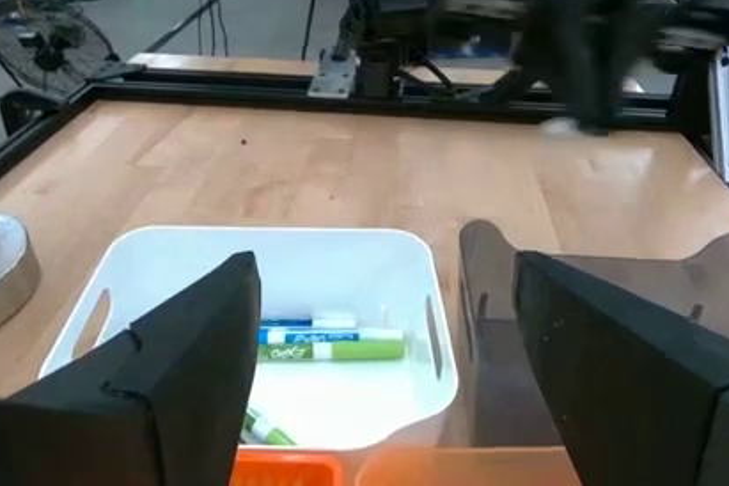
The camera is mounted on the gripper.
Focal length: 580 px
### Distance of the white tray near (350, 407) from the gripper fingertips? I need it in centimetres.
25.9 centimetres

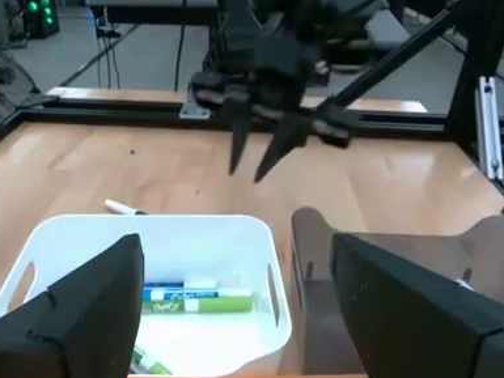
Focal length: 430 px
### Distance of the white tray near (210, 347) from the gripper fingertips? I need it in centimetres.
26.0 centimetres

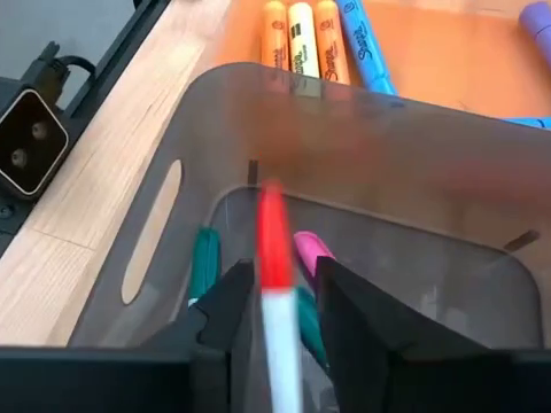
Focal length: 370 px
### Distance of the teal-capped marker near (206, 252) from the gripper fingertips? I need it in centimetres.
7.2 centimetres

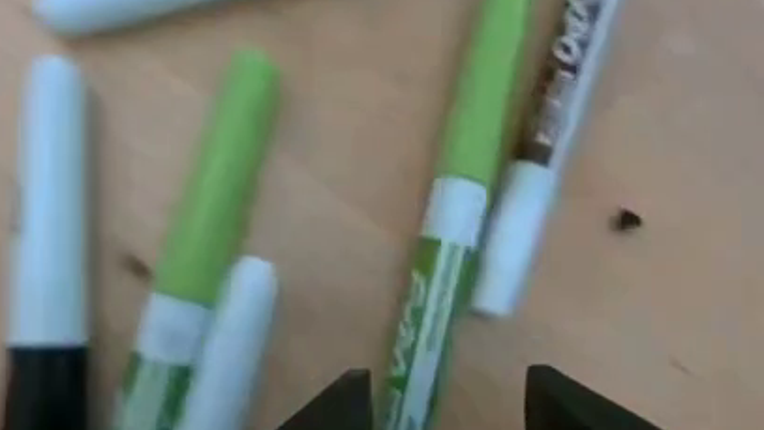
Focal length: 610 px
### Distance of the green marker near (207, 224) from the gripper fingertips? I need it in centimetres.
5.6 centimetres

